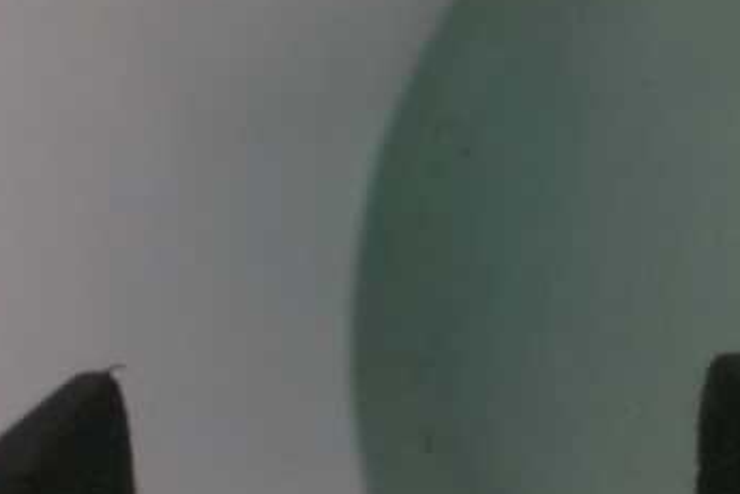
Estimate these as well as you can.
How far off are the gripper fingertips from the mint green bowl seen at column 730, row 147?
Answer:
89mm
